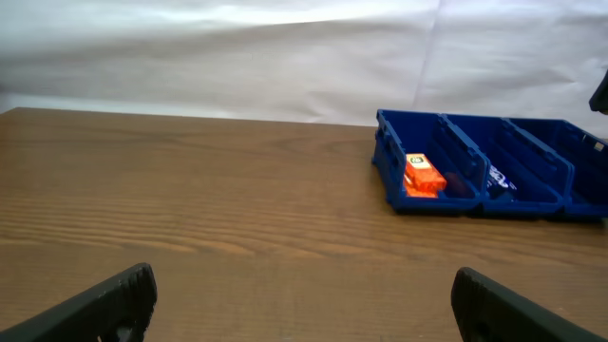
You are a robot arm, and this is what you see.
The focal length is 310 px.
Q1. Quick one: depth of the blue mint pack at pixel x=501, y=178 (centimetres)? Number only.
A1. 40.3

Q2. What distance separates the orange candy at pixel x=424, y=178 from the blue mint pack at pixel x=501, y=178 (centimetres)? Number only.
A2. 11.1

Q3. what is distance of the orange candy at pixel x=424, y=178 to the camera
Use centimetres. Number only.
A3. 38.5

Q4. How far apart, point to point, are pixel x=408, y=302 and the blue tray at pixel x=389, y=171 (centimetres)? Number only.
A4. 17.4

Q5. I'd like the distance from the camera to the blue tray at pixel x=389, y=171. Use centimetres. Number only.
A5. 40.7

